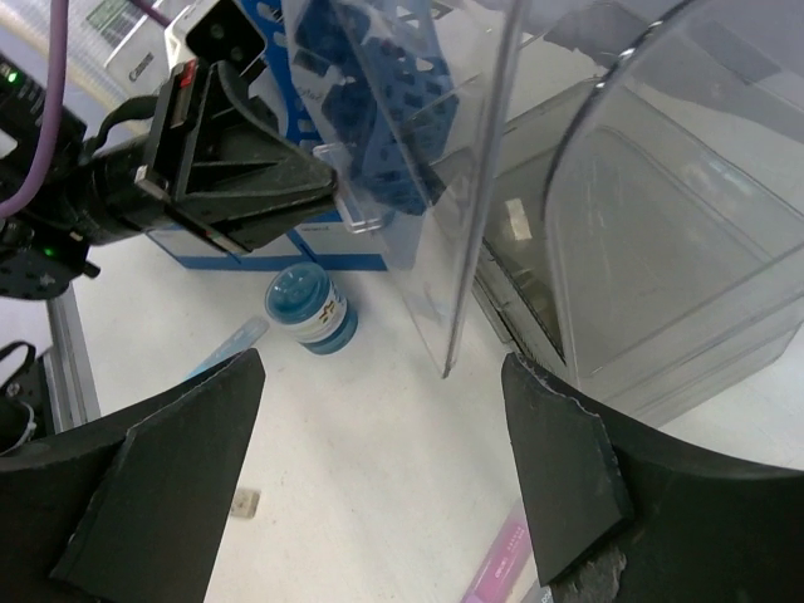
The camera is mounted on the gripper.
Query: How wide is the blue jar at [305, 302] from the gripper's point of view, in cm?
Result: 5.8 cm.
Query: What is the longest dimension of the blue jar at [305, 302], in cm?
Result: 9.0 cm.
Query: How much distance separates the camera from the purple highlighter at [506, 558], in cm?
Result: 33.3 cm.
